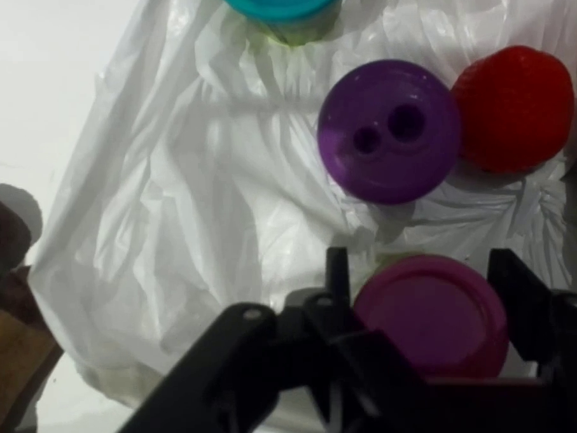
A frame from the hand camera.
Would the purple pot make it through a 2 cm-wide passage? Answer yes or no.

No

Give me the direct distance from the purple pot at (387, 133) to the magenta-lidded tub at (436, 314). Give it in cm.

5.7

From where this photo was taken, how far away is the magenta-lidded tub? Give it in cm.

14.3

